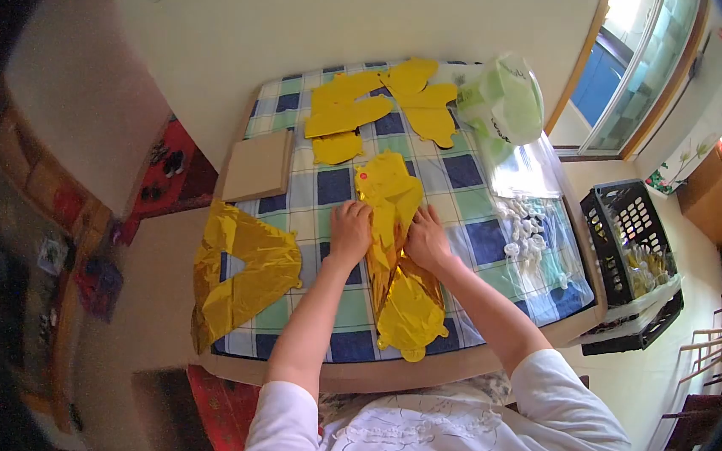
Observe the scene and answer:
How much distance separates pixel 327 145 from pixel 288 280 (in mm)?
340

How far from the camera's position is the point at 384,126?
63.2 centimetres

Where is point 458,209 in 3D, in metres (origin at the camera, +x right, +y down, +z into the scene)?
(0.202, -0.033, 0.517)

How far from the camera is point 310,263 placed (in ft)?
1.630

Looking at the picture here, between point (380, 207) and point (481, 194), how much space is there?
0.223 metres

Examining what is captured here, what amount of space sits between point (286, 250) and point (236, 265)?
4.87 inches

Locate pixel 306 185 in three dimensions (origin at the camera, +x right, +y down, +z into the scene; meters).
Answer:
(-0.123, -0.090, 0.574)

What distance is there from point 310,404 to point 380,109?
675 millimetres

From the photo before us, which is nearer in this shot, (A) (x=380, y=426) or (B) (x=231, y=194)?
(A) (x=380, y=426)

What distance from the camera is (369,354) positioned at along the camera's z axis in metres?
0.415

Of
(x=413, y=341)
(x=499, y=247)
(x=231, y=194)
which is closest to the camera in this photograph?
(x=413, y=341)

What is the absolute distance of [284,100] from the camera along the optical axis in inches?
29.17

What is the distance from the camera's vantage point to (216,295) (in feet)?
1.605

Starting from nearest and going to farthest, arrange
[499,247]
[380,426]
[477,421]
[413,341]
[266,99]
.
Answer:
[477,421], [380,426], [413,341], [499,247], [266,99]

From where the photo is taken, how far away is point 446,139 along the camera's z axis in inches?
23.34

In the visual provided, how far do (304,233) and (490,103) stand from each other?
0.507 meters

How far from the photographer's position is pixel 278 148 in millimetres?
614

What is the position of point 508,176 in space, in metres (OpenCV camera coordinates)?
(0.342, -0.111, 0.528)

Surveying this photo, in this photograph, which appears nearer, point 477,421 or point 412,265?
point 477,421

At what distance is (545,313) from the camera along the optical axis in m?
0.392

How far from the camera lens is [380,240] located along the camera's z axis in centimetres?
49.9

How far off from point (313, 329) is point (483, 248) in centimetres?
34.8
